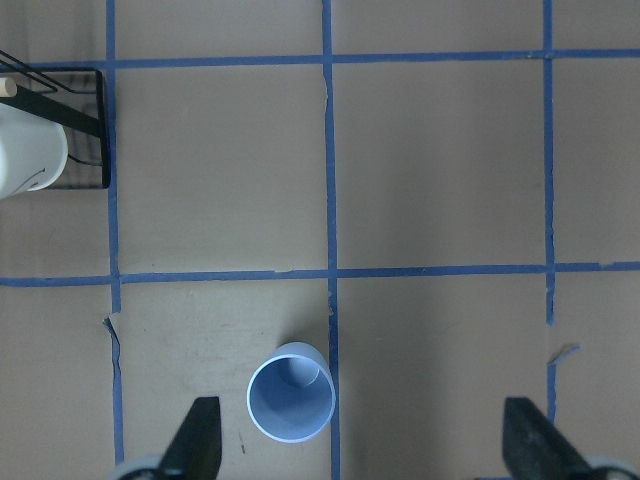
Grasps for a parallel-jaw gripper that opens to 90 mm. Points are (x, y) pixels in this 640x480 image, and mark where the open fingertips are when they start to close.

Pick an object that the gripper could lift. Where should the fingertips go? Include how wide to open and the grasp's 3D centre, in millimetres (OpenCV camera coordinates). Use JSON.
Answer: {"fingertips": [[245, 382], [338, 401]], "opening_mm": 90, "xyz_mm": [-29, 143, 440]}

